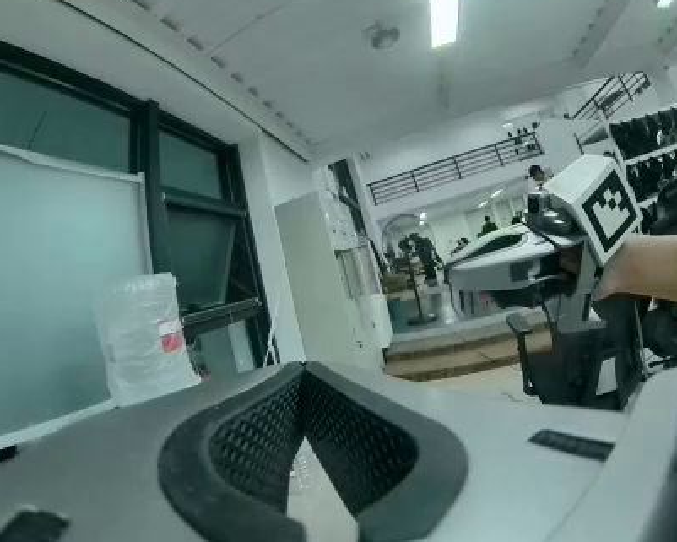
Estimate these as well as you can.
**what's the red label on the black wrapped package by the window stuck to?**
the package is whitish and see-through, not black

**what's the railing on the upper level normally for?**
keeping people from falling

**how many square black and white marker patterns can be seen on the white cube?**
there is one marker pattern visible on the cube.

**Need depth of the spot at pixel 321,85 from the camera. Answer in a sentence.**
Its depth is about 1.96 metres.

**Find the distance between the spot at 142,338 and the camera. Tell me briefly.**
About 0.62 metres.

